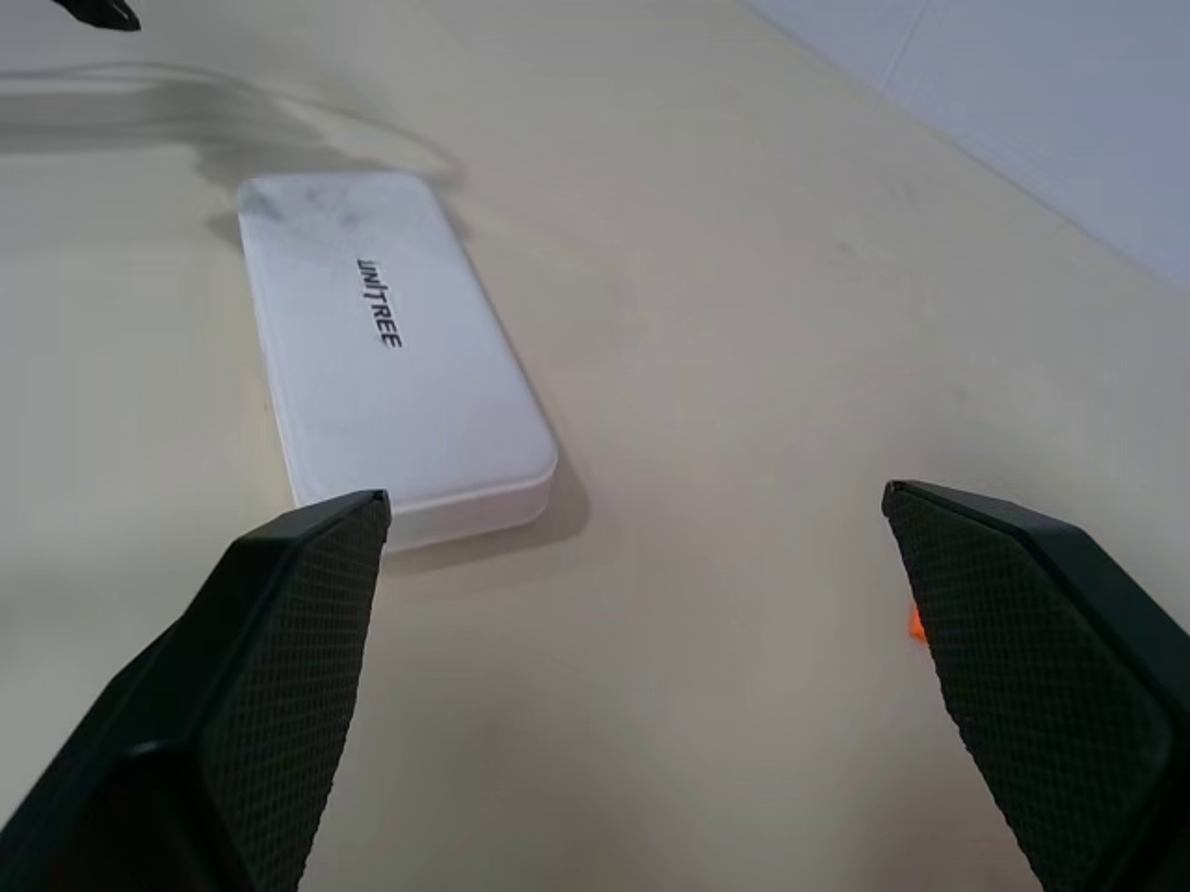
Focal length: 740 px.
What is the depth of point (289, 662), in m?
0.068
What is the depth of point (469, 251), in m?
0.298
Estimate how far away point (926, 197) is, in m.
0.440
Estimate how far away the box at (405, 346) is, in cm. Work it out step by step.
Actual size ~ 7.1 cm
Endpoints: (269, 376), (500, 327)
Size in the image = sqrt((500 - 269)**2 + (376 - 327)**2) = 236 px
Distance = focal length * actual size / size in the image = 740 * 7.1 / 236 = 22.3 cm
